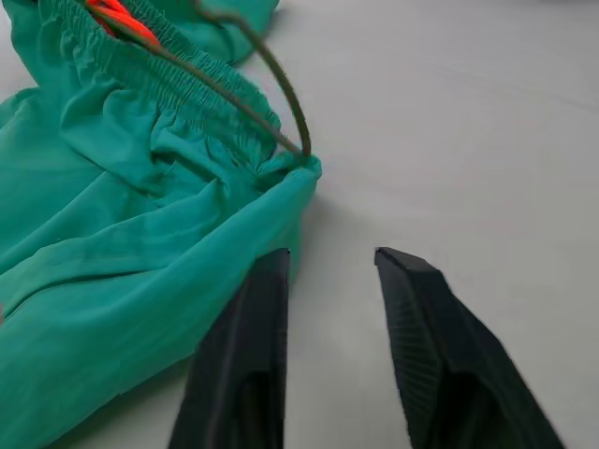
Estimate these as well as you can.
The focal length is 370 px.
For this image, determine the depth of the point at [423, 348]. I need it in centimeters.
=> About 6.6 cm.
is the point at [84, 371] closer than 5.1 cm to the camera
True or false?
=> False
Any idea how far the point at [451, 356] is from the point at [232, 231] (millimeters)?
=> It's about 89 mm.
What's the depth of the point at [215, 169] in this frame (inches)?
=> Roughly 7.6 in from the viewpoint.
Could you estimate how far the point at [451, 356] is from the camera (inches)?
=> About 2.4 in.
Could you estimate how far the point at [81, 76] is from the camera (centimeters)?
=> Depth: 23.2 cm.
